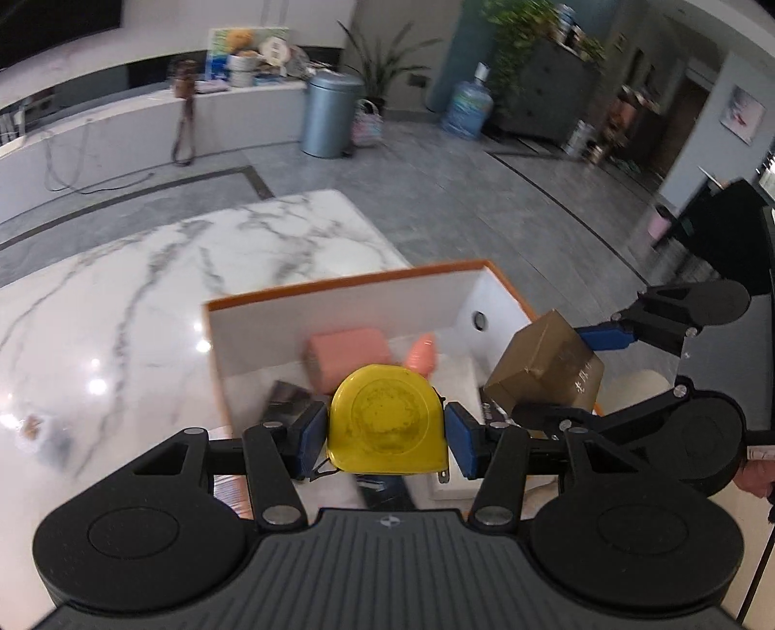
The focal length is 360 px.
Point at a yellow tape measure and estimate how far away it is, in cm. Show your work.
Location: (385, 424)
Opposite edges: (387, 365), (387, 474)
Apparent size = 474 - 365 = 109 px
Physical size ~ 4.6 cm
Depth = focal length * physical size / apparent size = 360 * 4.6 / 109 = 15.2 cm
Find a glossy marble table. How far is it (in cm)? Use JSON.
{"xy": [146, 301], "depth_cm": 37.9}
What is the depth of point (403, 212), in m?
1.410
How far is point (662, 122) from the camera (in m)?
3.355
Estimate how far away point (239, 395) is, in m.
0.335
